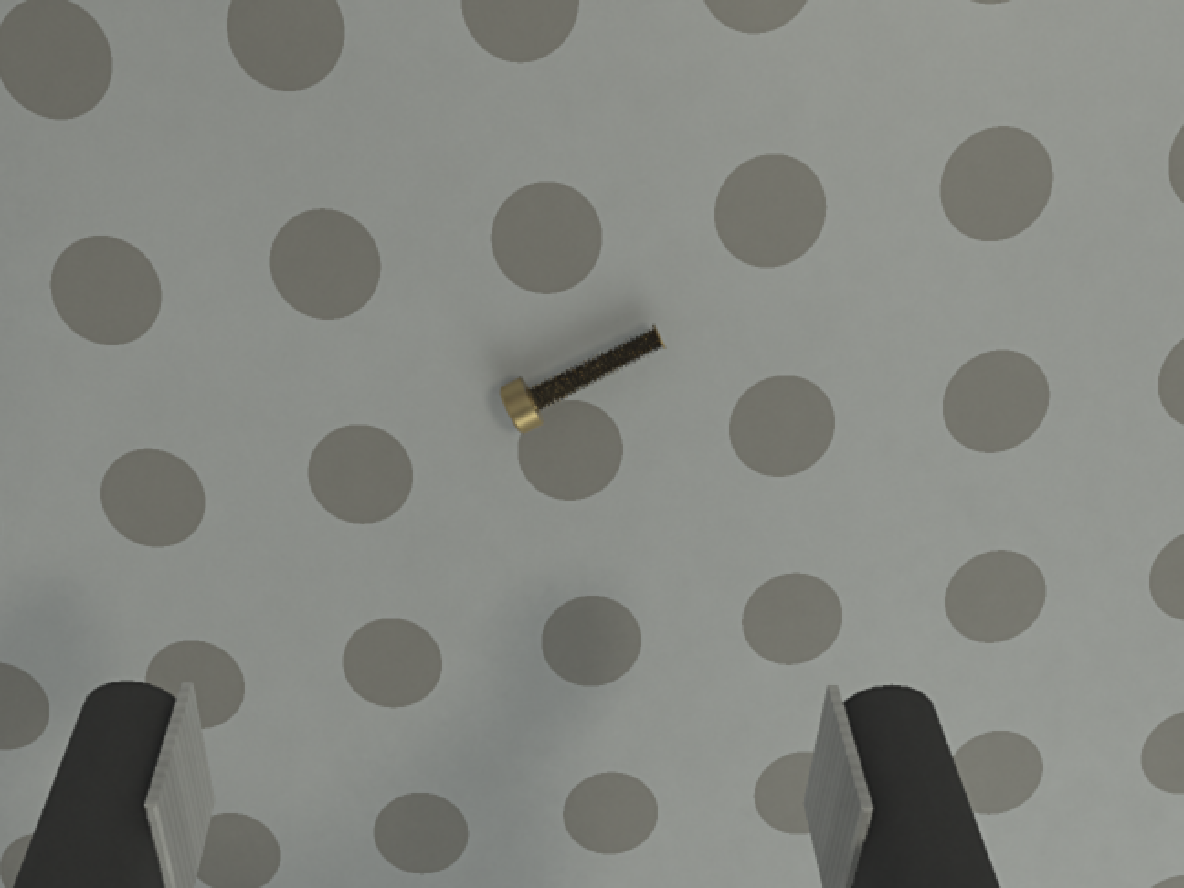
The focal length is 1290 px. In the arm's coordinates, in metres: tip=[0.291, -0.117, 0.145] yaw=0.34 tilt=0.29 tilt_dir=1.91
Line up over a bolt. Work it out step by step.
Bolt: at (570, 380)
Going straight down, the gripper lands at: (512, 501)
Offset right in the image ≈ 0.010 m
Offset up in the image ≈ 0.025 m
Image right, in the arm's axes = (cos(yaw), sin(yaw)) = (cos(0.34), sin(0.34)) = (0.943, 0.333)
Image up, in the arm's axes = (-sin(yaw), cos(yaw)) = (-0.333, 0.943)
Move = offset right * image right + offset up * image up = 0.010 * (0.943, 0.333) + 0.025 * (-0.333, 0.943) = (0.001, 0.027) m
Goal = tip + move = (0.291, -0.117) + (0.001, 0.027) = (0.292, -0.090) m
Distance to move = sqrt(0.001^2 + 0.027^2) = 0.027 m
Lined up to begin with (within 0.02 m)? 0.027 >= 0.02, so no
